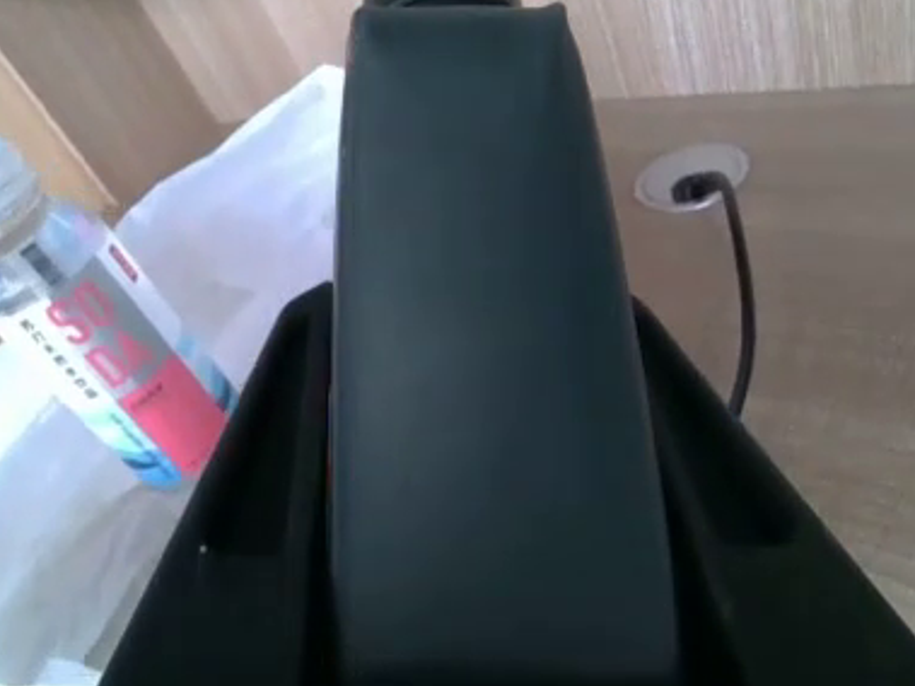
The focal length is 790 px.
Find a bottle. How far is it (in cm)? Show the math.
Position in the image: (63, 293)
Edge pixels: (26, 357), (130, 256)
Span in pixels = √((130 − 26)² + (357 − 256)²) = 145 px
Real span ≈ 5.4 cm
Depth = focal length × real span / span in pixels = 790 × 5.4 / 145 = 29.4 cm
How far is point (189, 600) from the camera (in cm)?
7.4
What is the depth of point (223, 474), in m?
0.088
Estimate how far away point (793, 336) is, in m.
0.307
